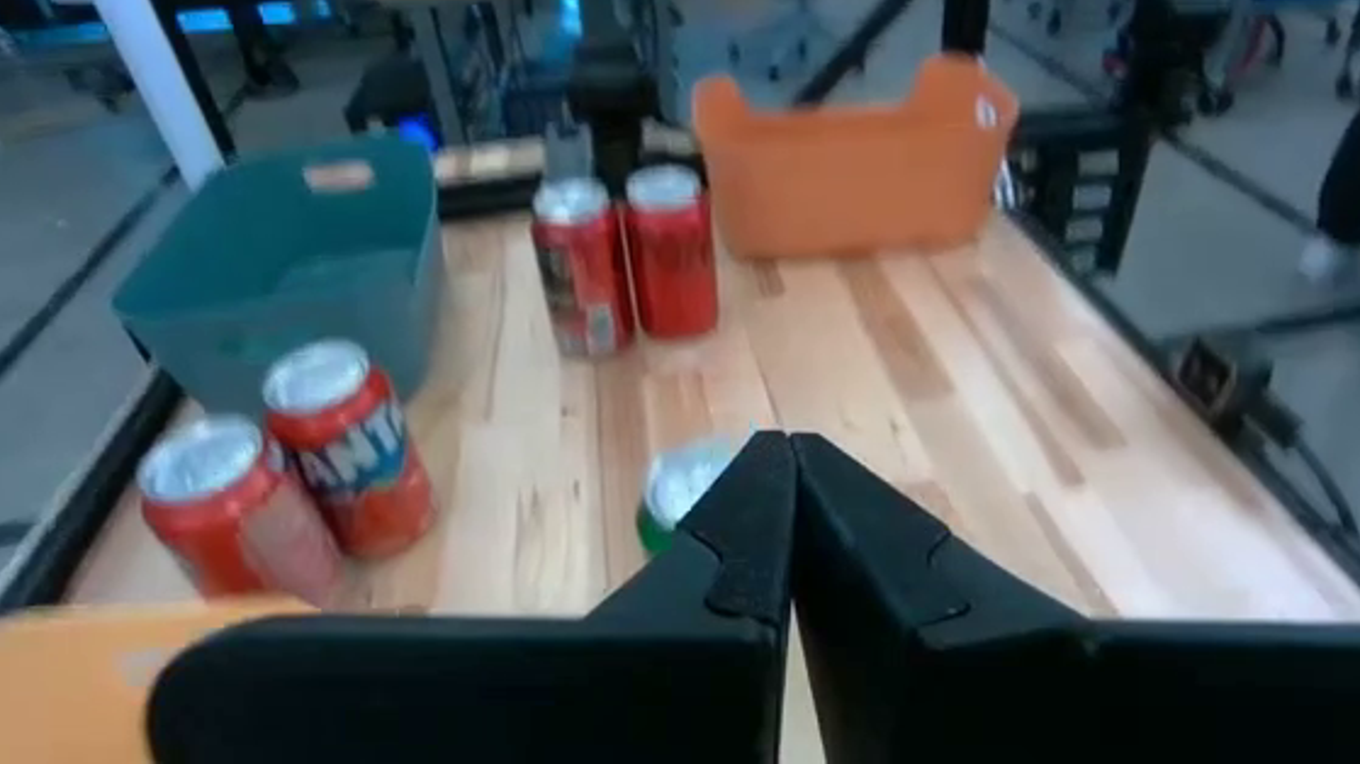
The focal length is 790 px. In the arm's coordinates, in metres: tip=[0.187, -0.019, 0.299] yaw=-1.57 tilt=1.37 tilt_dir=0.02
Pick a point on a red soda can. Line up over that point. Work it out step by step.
Red soda can: at (334, 409)
Spot straight below the gripper: below the picture
Gap right in the picture ~ -0.230 m
Gap up in the picture ~ 0.245 m
Picture right, in the arm's axes = (cos(yaw), sin(yaw)) = (cos(-1.57), sin(-1.57)) = (0.001, -1.000)
Picture up, in the arm's axes = (-sin(yaw), cos(yaw)) = (1.000, 0.001)
Move = gap right * picture right + gap up * picture up = -0.230 * (0.001, -1.000) + 0.245 * (1.000, 0.001) = (0.245, 0.230) m
New position = tip + move = (0.187, -0.019) + (0.245, 0.230) = (0.432, 0.211) m
Length of the move = sqrt(0.245**2 + 0.230**2) = 0.336 m
Lined up to begin with (within 0.02 m)? 0.336 >= 0.02, so no
